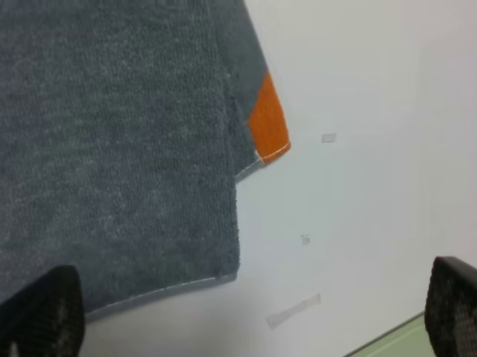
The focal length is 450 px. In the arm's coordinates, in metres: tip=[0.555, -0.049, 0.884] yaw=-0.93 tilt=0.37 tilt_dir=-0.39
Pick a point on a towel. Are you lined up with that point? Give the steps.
Towel: at (120, 149)
Spot straight below the gripper: (158, 183)
Error right in the image: about -0.019 m
Error up in the image: about 0.019 m
Image right, in the arm's axes = (cos(yaw), sin(yaw)) = (cos(-0.93), sin(-0.93)) = (0.598, -0.802)
Image up, in the arm's axes = (-sin(yaw), cos(yaw)) = (0.802, 0.598)
Move = error right * image right + error up * image up = -0.019 * (0.598, -0.802) + 0.019 * (0.802, 0.598) = (0.004, 0.027) m
Target = tip + move = (0.555, -0.049) + (0.004, 0.027) = (0.559, -0.022) m
Distance to move = sqrt(0.004^2 + 0.027^2) = 0.027 m
Lined up (within 0.02 m)? 0.027 >= 0.02, so no
